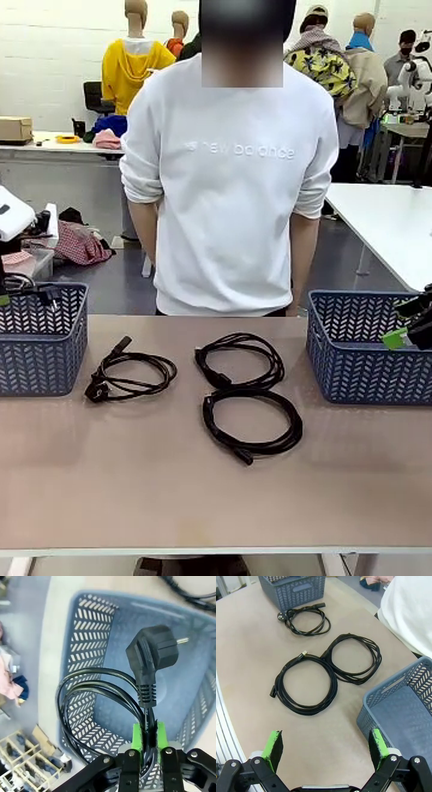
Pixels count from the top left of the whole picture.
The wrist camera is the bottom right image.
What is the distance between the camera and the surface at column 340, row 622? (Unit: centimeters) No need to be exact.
approx. 56 centimeters
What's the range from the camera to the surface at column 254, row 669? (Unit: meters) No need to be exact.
approx. 0.46 meters
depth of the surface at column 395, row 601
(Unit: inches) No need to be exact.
approx. 18 inches
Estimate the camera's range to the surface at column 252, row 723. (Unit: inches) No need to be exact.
approx. 15 inches
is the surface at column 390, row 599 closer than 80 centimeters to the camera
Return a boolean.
true
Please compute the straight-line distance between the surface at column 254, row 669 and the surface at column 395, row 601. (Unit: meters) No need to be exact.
approx. 0.50 meters
